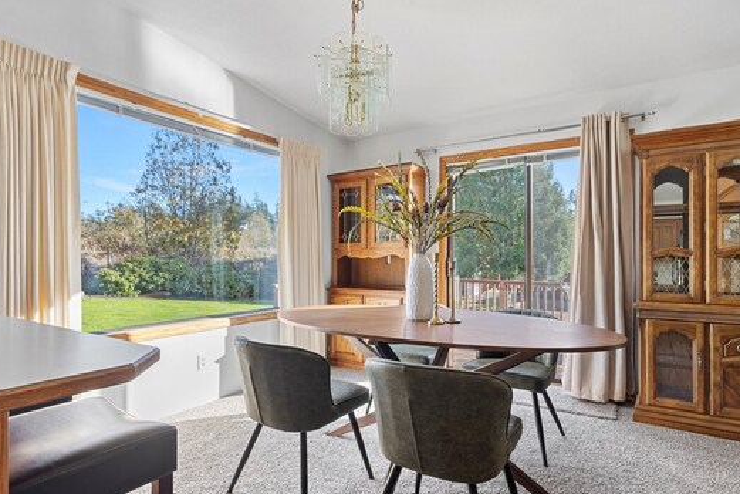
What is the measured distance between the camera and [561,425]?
307 cm

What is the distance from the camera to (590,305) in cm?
357

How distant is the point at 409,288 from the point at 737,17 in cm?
244

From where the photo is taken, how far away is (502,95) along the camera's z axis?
12.6ft

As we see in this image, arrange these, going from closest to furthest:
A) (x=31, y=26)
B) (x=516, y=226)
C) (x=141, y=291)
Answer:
(x=31, y=26) < (x=141, y=291) < (x=516, y=226)

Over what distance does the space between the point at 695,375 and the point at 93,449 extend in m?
3.36

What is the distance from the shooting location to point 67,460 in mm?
963

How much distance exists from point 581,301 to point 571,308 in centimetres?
10

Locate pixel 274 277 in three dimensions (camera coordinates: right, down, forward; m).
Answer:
(-0.92, 0.30, 4.44)

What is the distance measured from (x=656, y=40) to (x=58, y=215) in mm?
3832

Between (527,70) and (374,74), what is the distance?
1454 mm

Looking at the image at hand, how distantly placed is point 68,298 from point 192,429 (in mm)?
1125

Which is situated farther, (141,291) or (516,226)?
(516,226)

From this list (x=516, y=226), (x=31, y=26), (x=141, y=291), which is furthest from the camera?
(x=516, y=226)

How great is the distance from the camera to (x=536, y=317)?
276 cm

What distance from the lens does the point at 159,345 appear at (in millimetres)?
3278

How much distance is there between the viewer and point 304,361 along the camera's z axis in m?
1.87

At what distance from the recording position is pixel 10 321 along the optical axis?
147 cm

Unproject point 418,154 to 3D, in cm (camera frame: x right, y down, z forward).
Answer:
(43, -83, 414)

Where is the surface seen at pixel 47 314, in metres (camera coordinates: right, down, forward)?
(-1.87, 0.39, 2.64)

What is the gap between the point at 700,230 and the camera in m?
3.00

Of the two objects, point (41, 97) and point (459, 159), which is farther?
point (459, 159)
